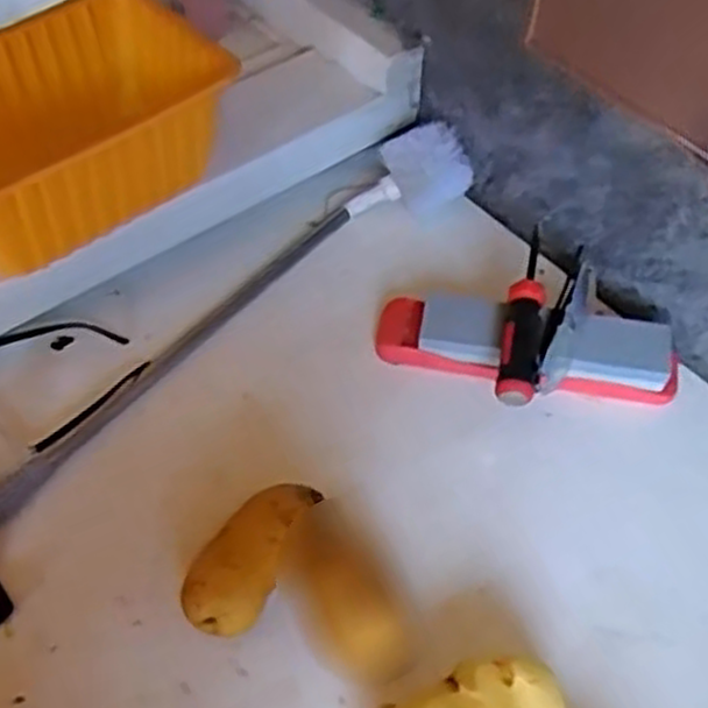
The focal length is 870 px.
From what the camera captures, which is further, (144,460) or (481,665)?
(144,460)

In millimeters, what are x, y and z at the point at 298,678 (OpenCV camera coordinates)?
(-37, 219, 572)

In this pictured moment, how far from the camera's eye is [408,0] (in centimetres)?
82.0

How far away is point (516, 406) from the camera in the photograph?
0.682 m

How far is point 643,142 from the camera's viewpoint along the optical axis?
0.695 m

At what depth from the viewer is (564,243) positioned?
0.818 meters

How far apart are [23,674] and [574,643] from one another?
381mm

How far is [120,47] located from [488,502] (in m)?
0.481

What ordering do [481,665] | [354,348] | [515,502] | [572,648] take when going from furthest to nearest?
1. [354,348]
2. [515,502]
3. [572,648]
4. [481,665]

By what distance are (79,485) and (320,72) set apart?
46.1 cm

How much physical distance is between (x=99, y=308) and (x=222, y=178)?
15.8 cm

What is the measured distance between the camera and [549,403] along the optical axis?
714 millimetres

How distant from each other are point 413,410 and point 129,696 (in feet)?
1.020

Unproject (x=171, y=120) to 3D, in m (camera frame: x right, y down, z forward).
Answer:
(-0.137, -0.173, 0.658)

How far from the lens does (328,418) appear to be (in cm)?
70.9

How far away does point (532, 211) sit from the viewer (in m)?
0.830

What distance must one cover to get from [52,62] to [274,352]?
0.302m

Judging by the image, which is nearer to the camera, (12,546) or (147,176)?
(12,546)

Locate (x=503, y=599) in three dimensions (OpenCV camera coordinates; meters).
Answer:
(0.107, 0.177, 0.625)

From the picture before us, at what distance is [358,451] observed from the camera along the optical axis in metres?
0.690

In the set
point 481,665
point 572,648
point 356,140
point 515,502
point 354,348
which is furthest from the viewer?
point 356,140

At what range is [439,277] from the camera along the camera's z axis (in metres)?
0.798
